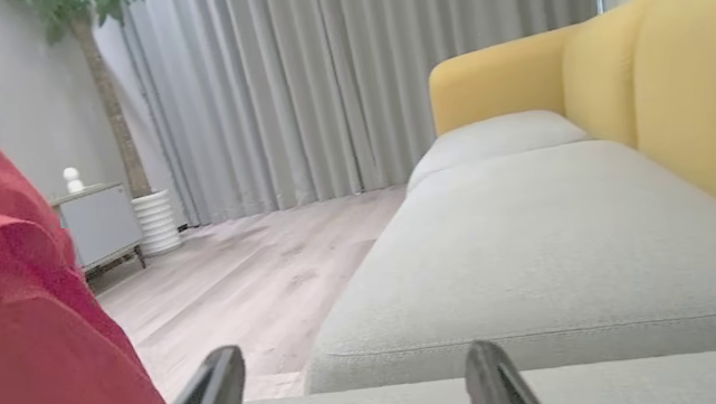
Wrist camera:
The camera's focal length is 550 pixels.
Operator: the surface at (16, 86) further from lens than the surface at (425, 113)
Robot: no
Operator: What's the distance from my viewpoint to the surface at (141, 12)?
Robot: roughly 3.90 m
Operator: How far off is the surface at (671, 154) from whoever took this picture?
Robot: roughly 1.14 m
Operator: I need to know if the surface at (307, 231) is closer than 1.8 m to the camera.
Robot: no
Operator: Identify the one closer to the camera: the surface at (605, 48) or the surface at (549, 331).
Robot: the surface at (549, 331)
